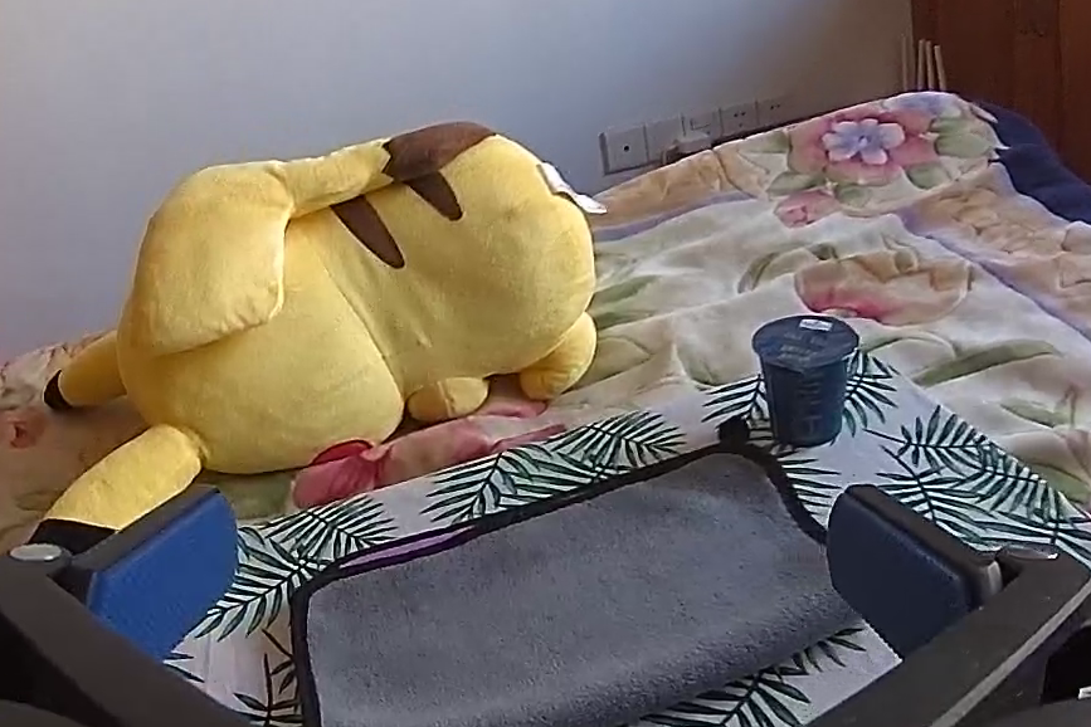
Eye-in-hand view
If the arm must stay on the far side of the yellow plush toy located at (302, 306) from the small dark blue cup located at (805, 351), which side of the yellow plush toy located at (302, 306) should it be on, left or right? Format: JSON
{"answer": "left"}

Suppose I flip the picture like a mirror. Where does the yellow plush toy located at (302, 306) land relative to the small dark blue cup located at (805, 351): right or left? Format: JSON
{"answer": "right"}

